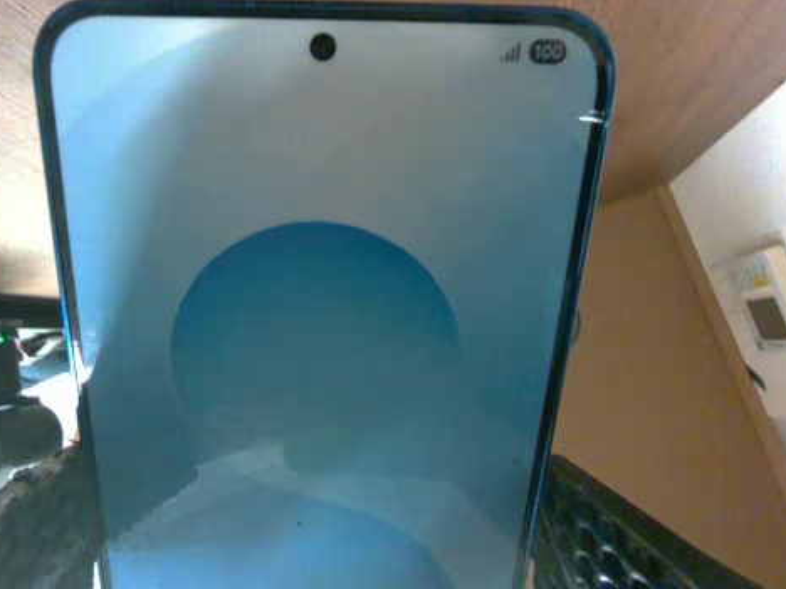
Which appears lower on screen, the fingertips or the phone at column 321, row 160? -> the fingertips
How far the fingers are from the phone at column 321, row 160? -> 0.055 metres
